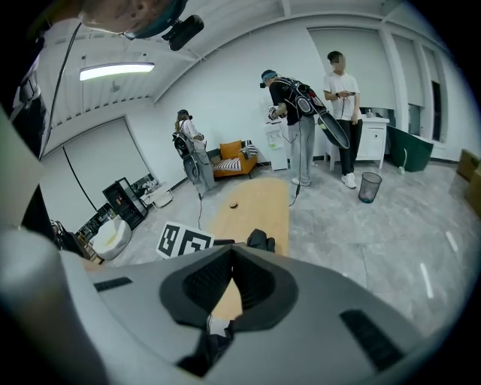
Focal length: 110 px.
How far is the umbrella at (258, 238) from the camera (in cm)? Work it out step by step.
True size ≈ 10.7 cm
Edges: (249, 236), (275, 243)
Apparent size = sqrt((275 - 249)^2 + (243 - 236)^2) = 27 px
Depth = focal length * true size / apparent size = 110 * 10.7 / 27 = 43.6 cm
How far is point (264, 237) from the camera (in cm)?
44.8
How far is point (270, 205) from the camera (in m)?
0.668
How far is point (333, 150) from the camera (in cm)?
129.8
